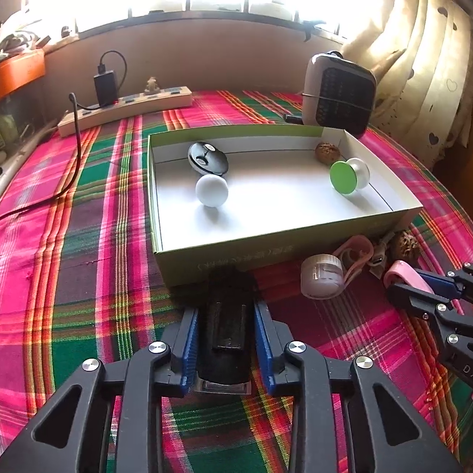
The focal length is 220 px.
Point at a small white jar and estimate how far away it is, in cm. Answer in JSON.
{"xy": [321, 276], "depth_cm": 11.6}
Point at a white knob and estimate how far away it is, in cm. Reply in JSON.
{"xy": [211, 190], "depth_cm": 16.0}
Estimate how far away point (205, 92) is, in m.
0.408
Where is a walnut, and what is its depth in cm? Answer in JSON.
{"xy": [328, 151], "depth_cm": 21.5}
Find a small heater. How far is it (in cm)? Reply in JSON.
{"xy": [338, 95], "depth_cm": 23.1}
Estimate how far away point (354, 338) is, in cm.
11.7
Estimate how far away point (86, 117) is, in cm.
28.2
